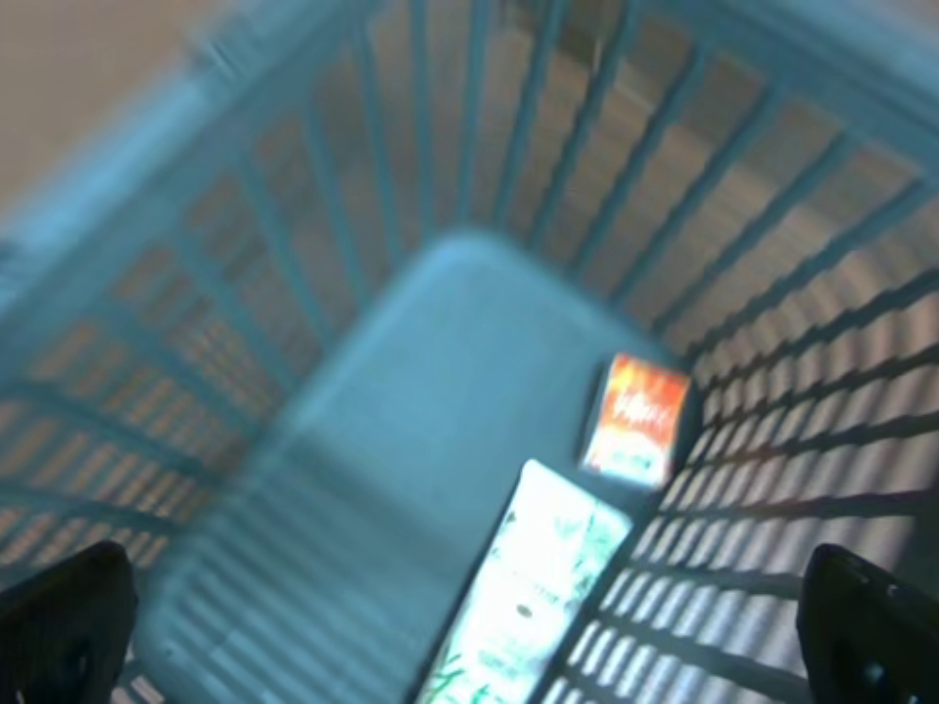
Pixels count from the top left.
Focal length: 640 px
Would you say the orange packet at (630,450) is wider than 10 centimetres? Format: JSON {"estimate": false}
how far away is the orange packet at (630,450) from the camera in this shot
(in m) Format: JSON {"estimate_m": 0.400}
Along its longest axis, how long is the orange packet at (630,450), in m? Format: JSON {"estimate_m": 0.079}
